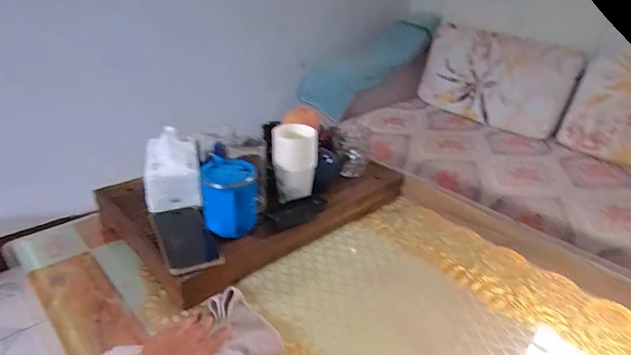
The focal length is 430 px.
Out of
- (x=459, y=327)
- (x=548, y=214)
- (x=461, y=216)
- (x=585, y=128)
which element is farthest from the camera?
(x=585, y=128)

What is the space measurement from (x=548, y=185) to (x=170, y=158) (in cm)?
106.5

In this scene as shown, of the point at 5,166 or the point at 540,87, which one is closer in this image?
the point at 5,166

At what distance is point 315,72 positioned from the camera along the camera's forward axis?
159.7cm

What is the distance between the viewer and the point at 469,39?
1667mm

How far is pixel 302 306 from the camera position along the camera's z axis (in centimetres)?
64.7

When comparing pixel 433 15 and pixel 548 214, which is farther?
pixel 433 15

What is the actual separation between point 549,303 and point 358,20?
1203 millimetres

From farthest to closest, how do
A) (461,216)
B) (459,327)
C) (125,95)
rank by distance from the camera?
1. (125,95)
2. (461,216)
3. (459,327)

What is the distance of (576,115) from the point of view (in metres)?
1.440

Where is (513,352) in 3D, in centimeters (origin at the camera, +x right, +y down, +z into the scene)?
(27.1, 24.1, 59.1)

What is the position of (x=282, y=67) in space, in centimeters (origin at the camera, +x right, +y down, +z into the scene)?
(-11.3, -37.4, 146.7)

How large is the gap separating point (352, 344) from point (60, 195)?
3.413 feet

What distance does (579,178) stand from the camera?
1315 mm

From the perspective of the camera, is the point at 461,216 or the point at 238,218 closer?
the point at 238,218

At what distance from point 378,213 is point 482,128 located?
93.0 centimetres

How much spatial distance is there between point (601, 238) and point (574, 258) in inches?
11.97

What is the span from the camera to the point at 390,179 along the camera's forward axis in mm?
903

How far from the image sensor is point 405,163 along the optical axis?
140.4 centimetres

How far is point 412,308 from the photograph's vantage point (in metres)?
0.655

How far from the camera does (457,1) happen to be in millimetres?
1722

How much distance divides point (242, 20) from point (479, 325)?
879 mm

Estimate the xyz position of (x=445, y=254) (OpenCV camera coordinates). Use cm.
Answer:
(23.6, 14.0, 78.3)
